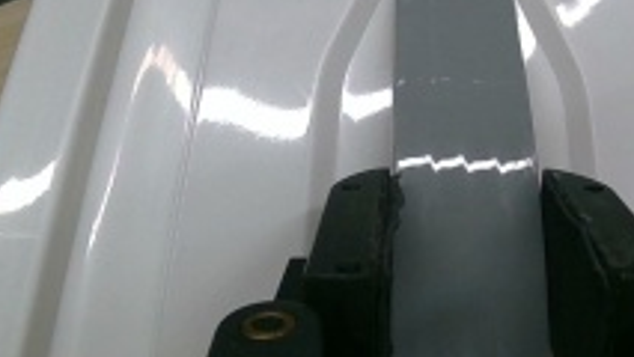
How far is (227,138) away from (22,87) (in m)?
0.037

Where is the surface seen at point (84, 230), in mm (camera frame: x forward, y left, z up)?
(117, 39, -9)

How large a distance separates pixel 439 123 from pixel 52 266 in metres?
0.066

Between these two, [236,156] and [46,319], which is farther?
[236,156]

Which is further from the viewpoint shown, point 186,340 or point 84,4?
point 84,4

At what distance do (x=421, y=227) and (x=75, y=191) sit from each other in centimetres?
6.1

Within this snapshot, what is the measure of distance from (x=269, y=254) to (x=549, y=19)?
81mm

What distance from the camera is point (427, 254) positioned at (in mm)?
96

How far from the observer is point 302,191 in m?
0.121

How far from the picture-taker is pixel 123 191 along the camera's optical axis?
0.123 meters

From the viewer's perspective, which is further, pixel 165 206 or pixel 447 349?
pixel 165 206

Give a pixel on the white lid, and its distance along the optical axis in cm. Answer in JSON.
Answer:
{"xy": [153, 135], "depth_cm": 13.1}

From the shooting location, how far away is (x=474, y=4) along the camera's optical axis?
0.422 ft

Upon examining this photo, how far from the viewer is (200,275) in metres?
0.111

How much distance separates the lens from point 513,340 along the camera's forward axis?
0.089 meters

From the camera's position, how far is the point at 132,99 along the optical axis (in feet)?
0.443

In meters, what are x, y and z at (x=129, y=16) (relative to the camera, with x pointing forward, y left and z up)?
(0.146, 0.039, 0.035)

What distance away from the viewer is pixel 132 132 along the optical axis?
0.131 m
